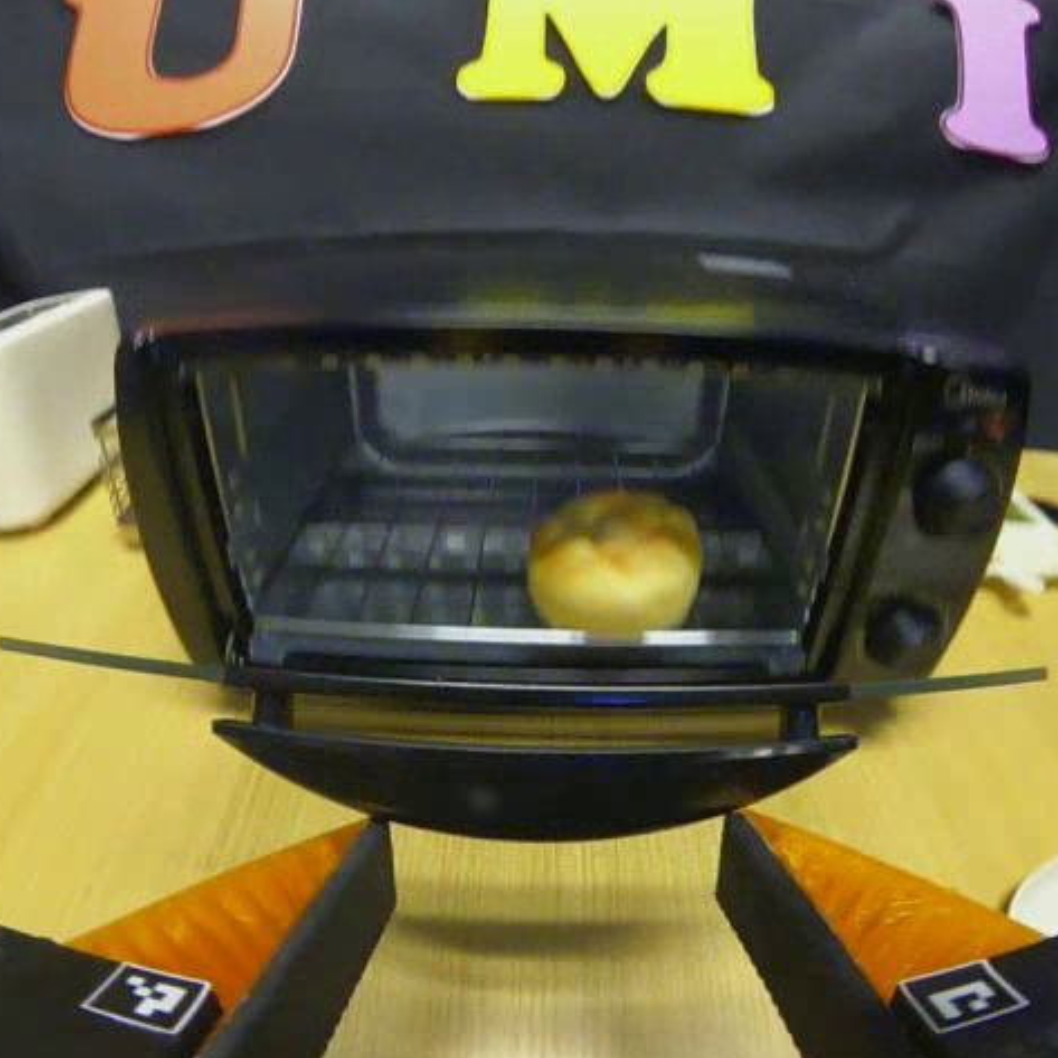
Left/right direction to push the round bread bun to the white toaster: left.
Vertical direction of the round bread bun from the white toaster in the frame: down
